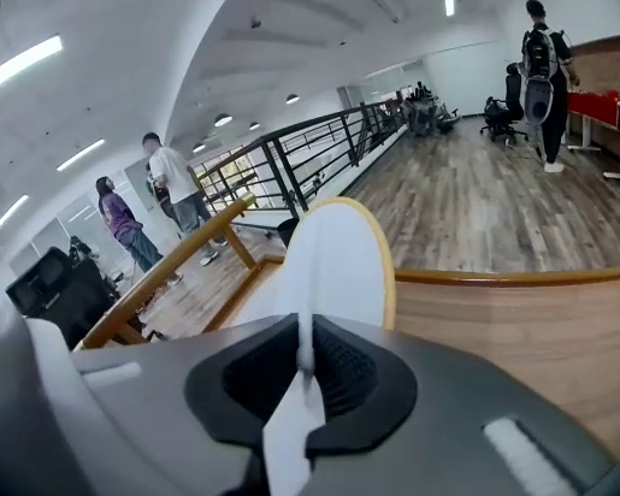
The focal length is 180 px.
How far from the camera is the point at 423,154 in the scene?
7.843 feet

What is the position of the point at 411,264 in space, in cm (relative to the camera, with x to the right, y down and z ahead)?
(61.3, 11.0, 103.2)

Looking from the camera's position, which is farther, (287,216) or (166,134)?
(166,134)

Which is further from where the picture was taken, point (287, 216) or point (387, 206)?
point (287, 216)

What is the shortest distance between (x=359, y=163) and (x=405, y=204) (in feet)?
5.51

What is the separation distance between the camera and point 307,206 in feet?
6.50

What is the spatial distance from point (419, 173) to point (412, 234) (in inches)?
47.92

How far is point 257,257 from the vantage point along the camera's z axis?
186.2 cm

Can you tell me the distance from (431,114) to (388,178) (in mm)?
2606

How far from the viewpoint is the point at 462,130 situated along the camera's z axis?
2740 millimetres

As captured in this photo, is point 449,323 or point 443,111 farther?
point 443,111

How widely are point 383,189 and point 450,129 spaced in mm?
3393

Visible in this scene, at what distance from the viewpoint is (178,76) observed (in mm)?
1304

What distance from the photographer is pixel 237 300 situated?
324mm

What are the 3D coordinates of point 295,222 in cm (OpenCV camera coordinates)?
(-12.6, -22.5, 156.6)

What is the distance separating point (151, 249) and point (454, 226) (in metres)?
2.98

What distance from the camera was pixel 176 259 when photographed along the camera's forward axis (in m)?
0.25

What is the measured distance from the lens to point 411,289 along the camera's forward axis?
0.701 feet

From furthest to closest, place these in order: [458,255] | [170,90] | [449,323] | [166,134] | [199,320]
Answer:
[166,134] → [170,90] → [199,320] → [458,255] → [449,323]

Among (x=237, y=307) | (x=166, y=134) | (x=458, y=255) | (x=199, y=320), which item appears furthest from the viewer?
(x=166, y=134)

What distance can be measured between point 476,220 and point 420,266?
0.61 metres

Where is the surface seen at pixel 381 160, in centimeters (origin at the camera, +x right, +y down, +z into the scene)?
(127.5, -152.3, 286.4)

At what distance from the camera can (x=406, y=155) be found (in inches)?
102.84
